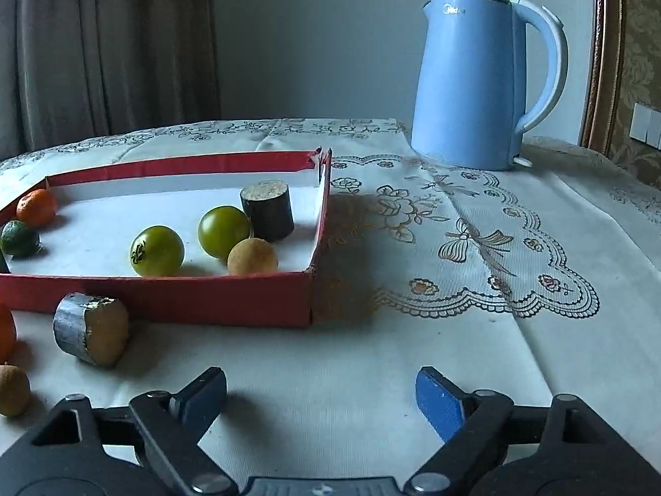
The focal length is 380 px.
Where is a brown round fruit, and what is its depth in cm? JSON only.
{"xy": [253, 257], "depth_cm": 20.4}
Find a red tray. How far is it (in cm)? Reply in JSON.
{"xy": [136, 295], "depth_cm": 17.4}
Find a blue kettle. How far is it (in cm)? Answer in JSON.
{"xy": [480, 80], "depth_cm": 36.4}
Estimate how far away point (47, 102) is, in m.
0.668
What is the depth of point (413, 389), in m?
0.161
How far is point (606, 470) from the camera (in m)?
0.049
